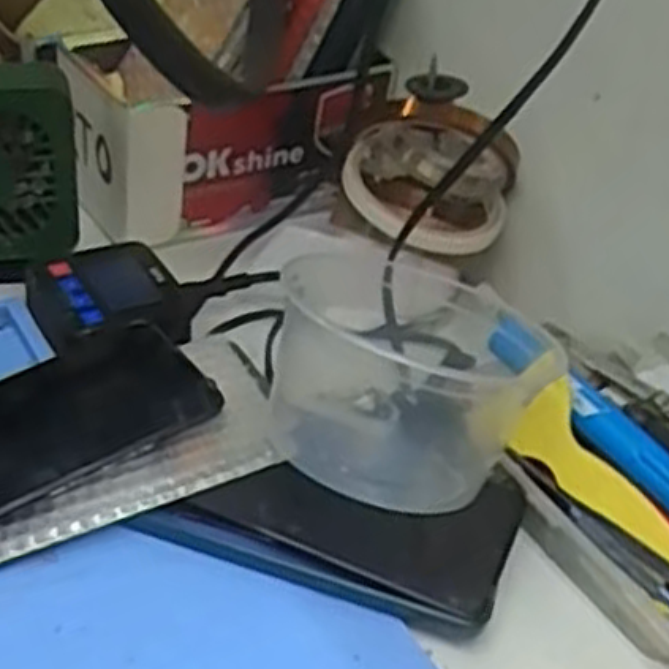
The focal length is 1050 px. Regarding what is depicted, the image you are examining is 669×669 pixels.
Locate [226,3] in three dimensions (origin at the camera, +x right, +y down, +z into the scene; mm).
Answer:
(-58, -175, 574)

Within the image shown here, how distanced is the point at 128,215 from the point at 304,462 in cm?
22.1

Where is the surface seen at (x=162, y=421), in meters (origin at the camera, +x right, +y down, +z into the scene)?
(-0.074, 0.037, 0.444)

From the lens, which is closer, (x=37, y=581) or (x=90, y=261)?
(x=37, y=581)

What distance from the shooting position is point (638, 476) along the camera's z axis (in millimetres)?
461

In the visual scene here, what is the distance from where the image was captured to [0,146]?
20.90 inches

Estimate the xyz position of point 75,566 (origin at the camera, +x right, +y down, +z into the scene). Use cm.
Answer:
(-10.4, 9.3, 40.9)

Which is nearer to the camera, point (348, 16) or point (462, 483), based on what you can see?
point (462, 483)

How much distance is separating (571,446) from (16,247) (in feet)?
0.98

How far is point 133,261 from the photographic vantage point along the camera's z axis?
0.55 metres

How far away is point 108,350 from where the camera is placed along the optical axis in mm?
482

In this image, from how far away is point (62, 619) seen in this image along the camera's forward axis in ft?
1.28

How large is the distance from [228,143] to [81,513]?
0.27m

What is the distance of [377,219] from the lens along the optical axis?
570mm

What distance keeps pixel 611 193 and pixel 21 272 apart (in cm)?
30.6

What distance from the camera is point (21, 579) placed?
399 millimetres

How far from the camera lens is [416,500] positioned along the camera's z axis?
1.424 ft

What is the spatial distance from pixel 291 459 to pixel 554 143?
0.23 m

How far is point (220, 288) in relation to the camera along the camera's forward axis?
554 mm

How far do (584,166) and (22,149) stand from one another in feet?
0.94

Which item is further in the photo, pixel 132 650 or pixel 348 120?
pixel 348 120

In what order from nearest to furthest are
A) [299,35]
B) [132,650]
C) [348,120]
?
[132,650] < [299,35] < [348,120]

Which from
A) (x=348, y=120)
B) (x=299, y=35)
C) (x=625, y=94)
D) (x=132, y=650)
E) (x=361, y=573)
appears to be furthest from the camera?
(x=348, y=120)
